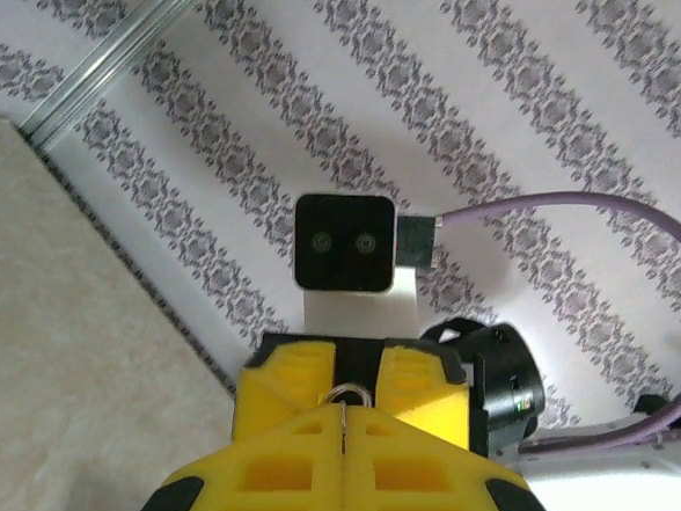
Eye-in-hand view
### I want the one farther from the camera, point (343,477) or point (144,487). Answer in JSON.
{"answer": "point (144,487)"}

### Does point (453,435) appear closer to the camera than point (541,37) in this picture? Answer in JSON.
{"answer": true}

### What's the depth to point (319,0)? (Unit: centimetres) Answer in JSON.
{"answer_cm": 65.9}

